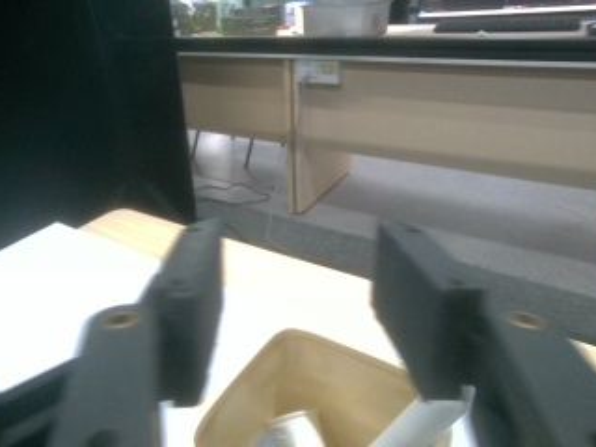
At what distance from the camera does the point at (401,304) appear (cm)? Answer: 8.8cm
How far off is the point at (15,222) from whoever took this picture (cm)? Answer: 100.9cm
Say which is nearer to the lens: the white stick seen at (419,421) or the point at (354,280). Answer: the white stick seen at (419,421)
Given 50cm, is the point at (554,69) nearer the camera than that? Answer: no
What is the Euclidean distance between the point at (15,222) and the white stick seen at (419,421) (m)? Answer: 1.180m
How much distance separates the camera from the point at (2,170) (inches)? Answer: 37.6in
